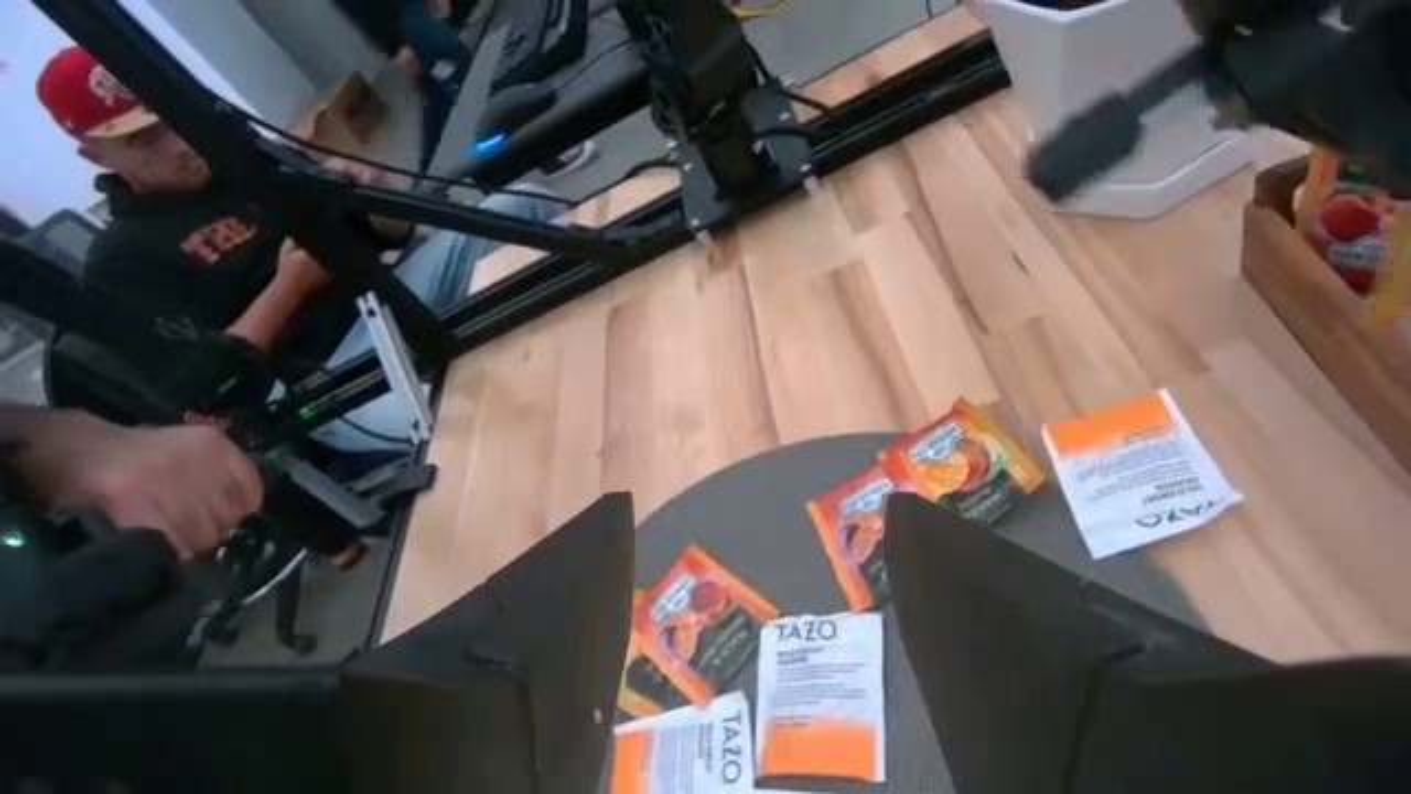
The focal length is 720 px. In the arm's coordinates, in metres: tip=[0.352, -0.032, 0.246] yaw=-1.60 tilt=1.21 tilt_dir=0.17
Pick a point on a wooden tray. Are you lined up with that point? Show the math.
Wooden tray: at (1359, 353)
Spot straight below the gripper: below the picture
Gap right in the picture ≈ 0.188 m
Gap up in the picture ≈ 0.163 m
Picture right, in the arm's axes = (cos(yaw), sin(yaw)) = (cos(-1.60), sin(-1.60)) = (-0.029, -1.000)
Picture up, in the arm's axes = (-sin(yaw), cos(yaw)) = (1.000, -0.029)
Move = gap right × picture right + gap up × picture up = 0.188 × (-0.029, -1.000) + 0.163 × (1.000, -0.029) = (0.158, -0.193) m
Goal = tip + move = (0.352, -0.032) + (0.158, -0.193) = (0.510, -0.225) m
Distance to move = √(0.158² + (-0.193)²) = 0.249 m
Lined up (within 0.02 m)? 0.249 ≥ 0.02, so no
